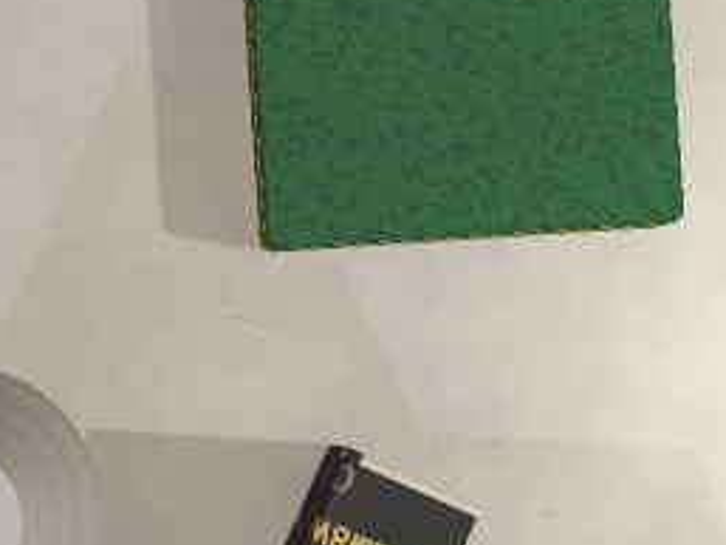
Query: What's the depth of the spot at pixel (331, 193) in this frame? Give it in cm.
Result: It's roughly 93.0 cm from the lens.
Query: Along the viewing direction, how far away is the sponge at pixel (464, 100)? Give it in cm.
Result: Depth: 93.2 cm.
Query: Need depth of the spot at pixel (368, 66) from the camera. Give it in cm.
Result: Depth: 93.1 cm.
Query: Compute the depth of the spot at pixel (690, 49) in camera coordinates. Give it in cm.
Result: Somewhere near 96.7 cm.
Query: I want to know how far the spot at pixel (450, 227) is from the camera. Give it in cm.
Result: Depth: 93.1 cm.
Query: What distance is the spot at pixel (580, 405) from the camera at? Give it in cm.
Result: Depth: 96.3 cm.
